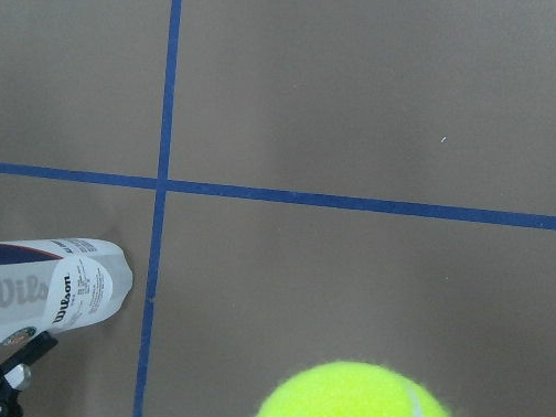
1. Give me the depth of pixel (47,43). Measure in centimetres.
Approx. 49.7 cm
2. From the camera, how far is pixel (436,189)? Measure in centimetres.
Approx. 39.2 cm
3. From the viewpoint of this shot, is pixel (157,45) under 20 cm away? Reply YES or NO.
NO
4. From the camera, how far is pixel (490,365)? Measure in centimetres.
Approx. 38.3 cm
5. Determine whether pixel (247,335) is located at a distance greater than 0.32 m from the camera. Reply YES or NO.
YES
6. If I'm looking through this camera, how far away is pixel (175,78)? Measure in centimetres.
Approx. 45.8 cm
